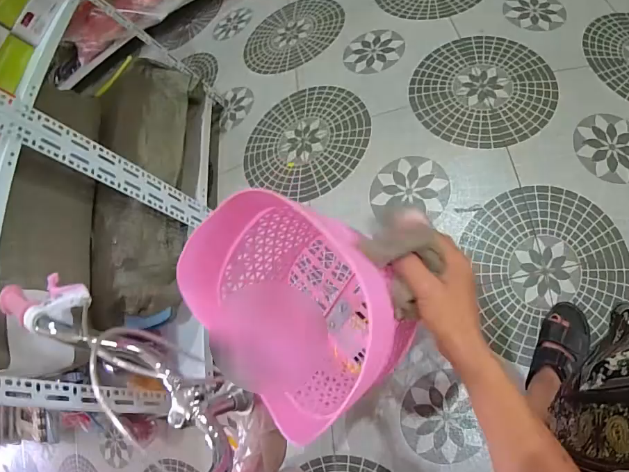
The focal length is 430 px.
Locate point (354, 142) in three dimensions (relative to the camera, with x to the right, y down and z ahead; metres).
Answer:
(0.104, -0.248, 1.106)

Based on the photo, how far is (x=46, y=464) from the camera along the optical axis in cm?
126.6

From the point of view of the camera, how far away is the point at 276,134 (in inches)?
48.75

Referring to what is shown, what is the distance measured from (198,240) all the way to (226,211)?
0.165 ft

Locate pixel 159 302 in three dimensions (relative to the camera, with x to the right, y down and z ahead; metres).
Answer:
(-0.348, 0.140, 0.909)

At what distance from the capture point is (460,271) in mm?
376

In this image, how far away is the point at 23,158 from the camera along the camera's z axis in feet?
2.862

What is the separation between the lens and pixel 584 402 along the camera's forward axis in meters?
0.329

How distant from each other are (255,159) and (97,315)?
2.089 ft

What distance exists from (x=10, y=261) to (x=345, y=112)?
91.7 cm

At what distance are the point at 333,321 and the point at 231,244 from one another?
15.8 cm

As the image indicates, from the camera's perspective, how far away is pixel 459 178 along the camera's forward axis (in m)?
0.931

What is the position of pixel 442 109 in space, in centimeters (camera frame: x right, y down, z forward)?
(31.8, -33.2, 102.3)

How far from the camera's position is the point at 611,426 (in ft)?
0.947

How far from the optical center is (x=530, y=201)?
2.755 ft

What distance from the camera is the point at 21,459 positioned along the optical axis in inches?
54.20
